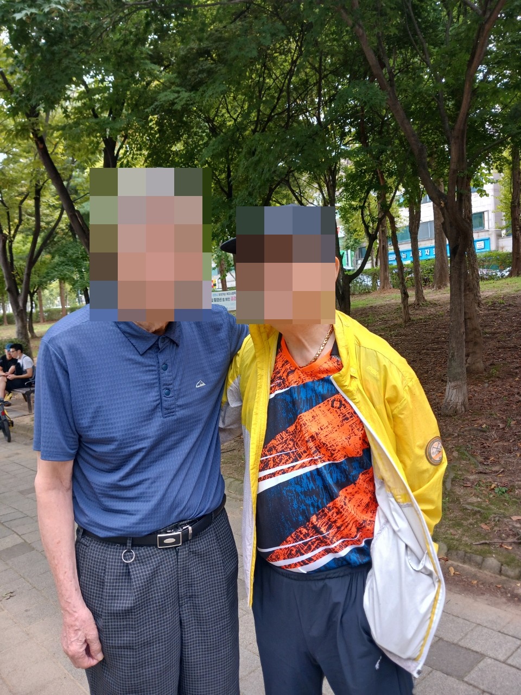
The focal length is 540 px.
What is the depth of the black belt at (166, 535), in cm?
125.0
